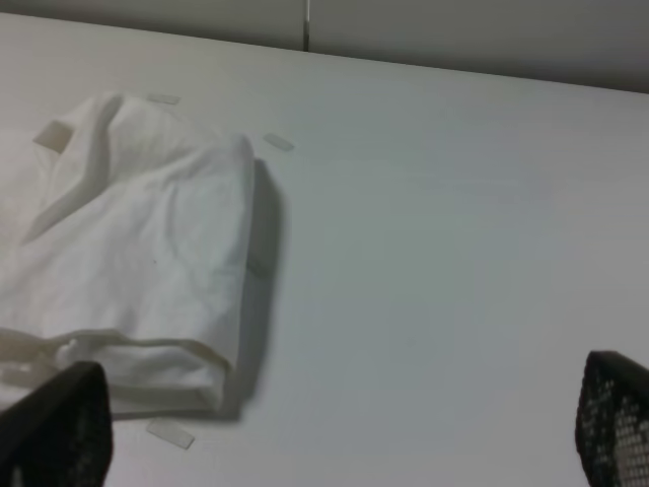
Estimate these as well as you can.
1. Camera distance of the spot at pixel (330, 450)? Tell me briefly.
34.9 cm.
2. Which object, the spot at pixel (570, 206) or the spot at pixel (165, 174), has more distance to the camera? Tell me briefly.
Looks like the spot at pixel (570, 206).
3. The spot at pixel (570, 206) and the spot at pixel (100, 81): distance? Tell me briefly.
Around 44.7 cm, point to point.
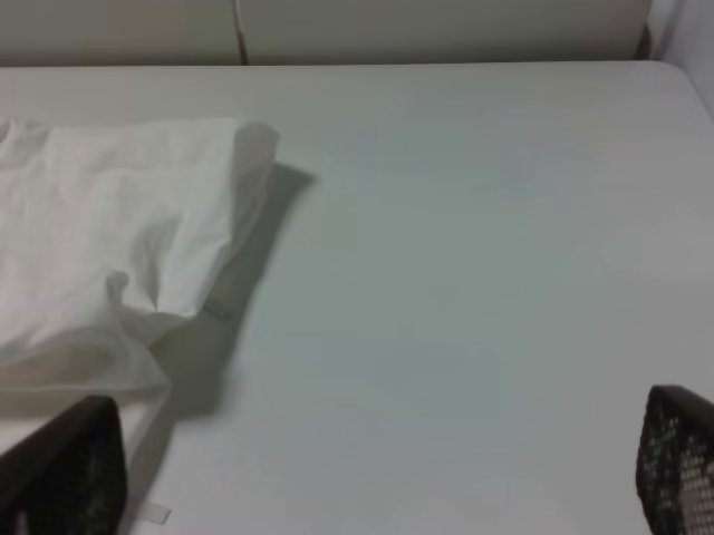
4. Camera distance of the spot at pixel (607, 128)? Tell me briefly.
56.9 cm.
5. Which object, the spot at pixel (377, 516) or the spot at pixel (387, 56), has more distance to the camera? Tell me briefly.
Looks like the spot at pixel (387, 56).
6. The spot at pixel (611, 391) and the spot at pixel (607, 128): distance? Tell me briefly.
Around 26.8 cm, point to point.
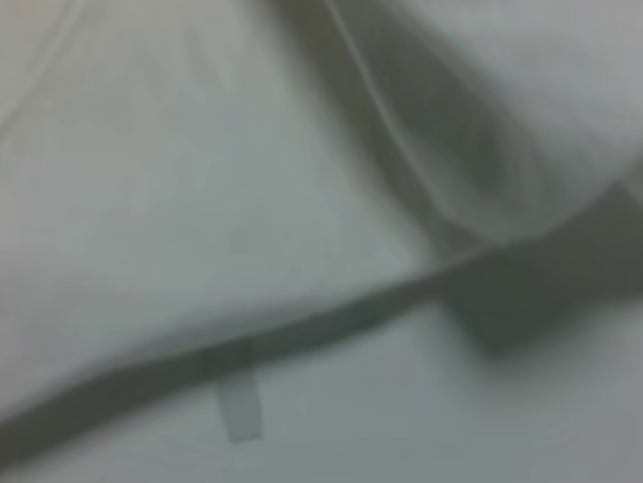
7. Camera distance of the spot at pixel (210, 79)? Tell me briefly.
21.4 cm.
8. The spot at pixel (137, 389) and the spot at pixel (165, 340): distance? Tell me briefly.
Around 1.4 cm, point to point.
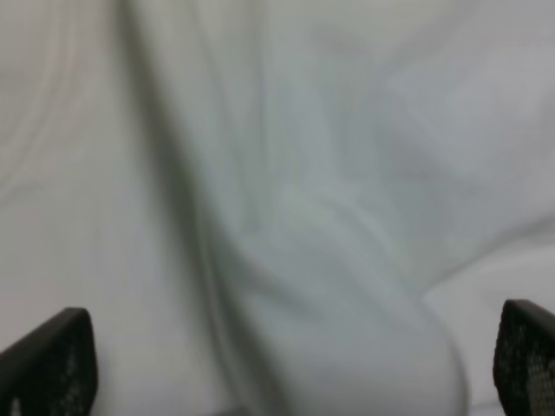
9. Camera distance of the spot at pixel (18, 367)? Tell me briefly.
9.2 cm.
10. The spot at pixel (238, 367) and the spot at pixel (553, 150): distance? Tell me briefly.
Around 14.2 cm, point to point.
